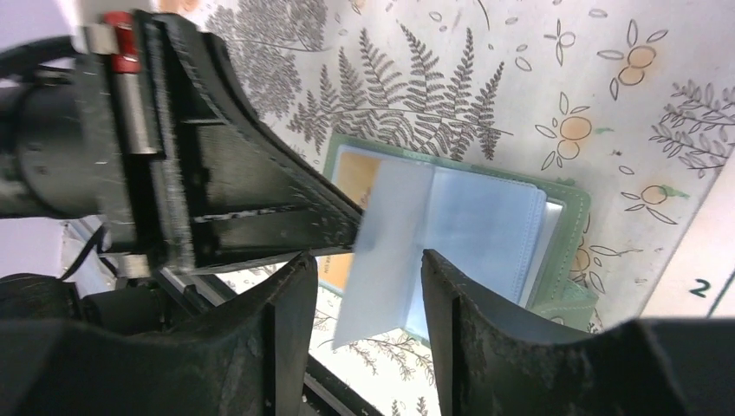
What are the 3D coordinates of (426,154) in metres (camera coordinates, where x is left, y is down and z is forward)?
(-0.032, -0.033, 0.215)

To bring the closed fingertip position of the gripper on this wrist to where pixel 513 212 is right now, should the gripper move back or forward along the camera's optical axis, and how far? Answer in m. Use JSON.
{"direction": "forward", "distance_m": 0.027}

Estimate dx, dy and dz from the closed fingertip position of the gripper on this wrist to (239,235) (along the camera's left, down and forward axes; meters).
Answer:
(0.057, -0.008, 0.015)

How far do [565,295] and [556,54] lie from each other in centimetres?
11.4

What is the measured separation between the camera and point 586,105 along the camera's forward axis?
0.169 metres

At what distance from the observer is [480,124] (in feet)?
0.645

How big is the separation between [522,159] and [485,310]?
0.399 feet

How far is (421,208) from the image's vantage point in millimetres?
203

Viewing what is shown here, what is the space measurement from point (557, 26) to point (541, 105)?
0.037 m

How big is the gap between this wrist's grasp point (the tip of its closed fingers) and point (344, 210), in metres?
0.029

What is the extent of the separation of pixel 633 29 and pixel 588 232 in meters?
0.089

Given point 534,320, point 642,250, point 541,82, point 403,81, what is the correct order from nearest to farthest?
point 534,320 < point 642,250 < point 541,82 < point 403,81

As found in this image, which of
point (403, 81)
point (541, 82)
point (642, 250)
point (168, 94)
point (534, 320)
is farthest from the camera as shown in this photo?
point (403, 81)

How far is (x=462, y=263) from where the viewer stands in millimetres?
193

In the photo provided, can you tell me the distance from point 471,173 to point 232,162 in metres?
0.115

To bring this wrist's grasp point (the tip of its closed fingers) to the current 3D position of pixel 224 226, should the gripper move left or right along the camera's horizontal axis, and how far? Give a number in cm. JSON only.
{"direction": "left", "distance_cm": 6.2}

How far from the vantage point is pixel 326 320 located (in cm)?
26.3

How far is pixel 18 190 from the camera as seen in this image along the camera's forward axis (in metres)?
0.145

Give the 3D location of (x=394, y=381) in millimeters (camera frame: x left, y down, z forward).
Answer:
(-15, 105, 232)

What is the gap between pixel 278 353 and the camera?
0.083 metres

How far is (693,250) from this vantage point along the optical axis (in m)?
0.148

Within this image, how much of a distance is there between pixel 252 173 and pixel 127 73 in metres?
0.056

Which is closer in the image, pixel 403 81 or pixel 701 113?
pixel 701 113

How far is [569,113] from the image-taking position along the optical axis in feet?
0.566

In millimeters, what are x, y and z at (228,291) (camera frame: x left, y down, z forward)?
(126, 70, 330)

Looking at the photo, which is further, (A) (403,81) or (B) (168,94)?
(A) (403,81)

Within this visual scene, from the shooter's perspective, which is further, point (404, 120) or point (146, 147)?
point (404, 120)
